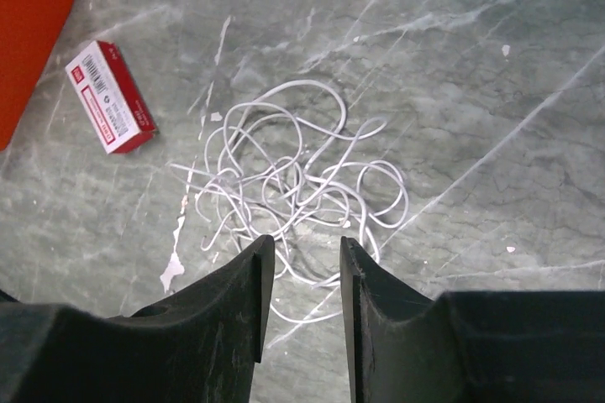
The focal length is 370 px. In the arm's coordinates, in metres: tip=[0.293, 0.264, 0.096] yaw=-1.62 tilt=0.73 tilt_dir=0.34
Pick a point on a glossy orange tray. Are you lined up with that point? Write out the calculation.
Glossy orange tray: pixel (8, 29)
Where the gripper would land if lowered straight down: (357, 203)
Offset right in the image ≈ -0.234 m
Offset up in the image ≈ 0.112 m
Image right, in the arm's axes = (cos(yaw), sin(yaw)) = (cos(-1.62), sin(-1.62)) = (-0.049, -0.999)
Image up, in the arm's axes = (-sin(yaw), cos(yaw)) = (0.999, -0.049)
Move = offset right × image right + offset up × image up = -0.234 × (-0.049, -0.999) + 0.112 × (0.999, -0.049) = (0.123, 0.228) m
New position = tip + move = (0.293, 0.264) + (0.123, 0.228) = (0.416, 0.492) m
Distance to move = √(0.123² + 0.228²) = 0.259 m
Lined up (within 0.02 m)? 0.259 ≥ 0.02, so no
